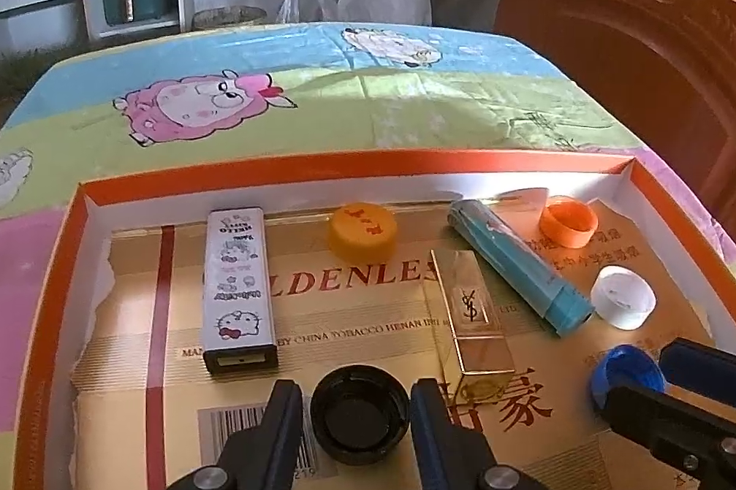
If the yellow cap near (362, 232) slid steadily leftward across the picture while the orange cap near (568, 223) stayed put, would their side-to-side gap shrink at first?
No.

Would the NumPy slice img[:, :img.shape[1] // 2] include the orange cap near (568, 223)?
No.

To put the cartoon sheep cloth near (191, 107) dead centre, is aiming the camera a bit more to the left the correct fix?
Yes.

